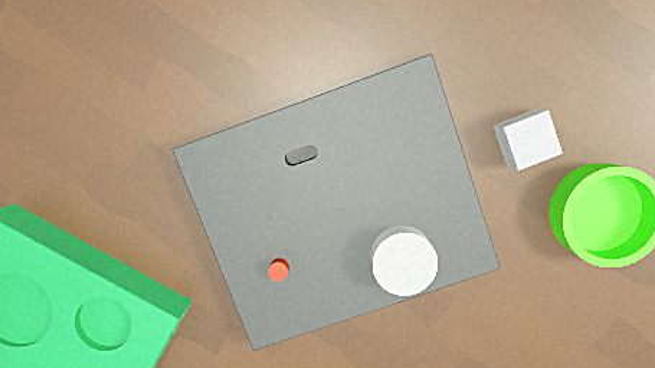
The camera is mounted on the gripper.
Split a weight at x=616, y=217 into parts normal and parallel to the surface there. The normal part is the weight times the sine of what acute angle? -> 90 deg
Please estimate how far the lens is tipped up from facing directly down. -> 8 deg
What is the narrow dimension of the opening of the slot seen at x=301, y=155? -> 0.6 centimetres
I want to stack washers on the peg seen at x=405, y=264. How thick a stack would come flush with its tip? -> 1.4 centimetres
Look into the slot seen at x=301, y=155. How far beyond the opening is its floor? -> 0.9 centimetres
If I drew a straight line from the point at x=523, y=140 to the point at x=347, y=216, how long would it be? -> 7.2 centimetres
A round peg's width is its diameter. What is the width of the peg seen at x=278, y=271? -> 0.8 centimetres
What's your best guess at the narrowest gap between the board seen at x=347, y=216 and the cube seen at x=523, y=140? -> 1.6 centimetres
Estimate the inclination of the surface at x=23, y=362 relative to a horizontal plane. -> 0 deg
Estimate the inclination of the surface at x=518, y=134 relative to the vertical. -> 90 deg
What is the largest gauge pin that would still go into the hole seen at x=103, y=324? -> 2.3 centimetres
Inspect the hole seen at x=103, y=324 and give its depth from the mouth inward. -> 0.5 centimetres
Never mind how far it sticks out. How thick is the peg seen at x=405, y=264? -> 2.5 centimetres
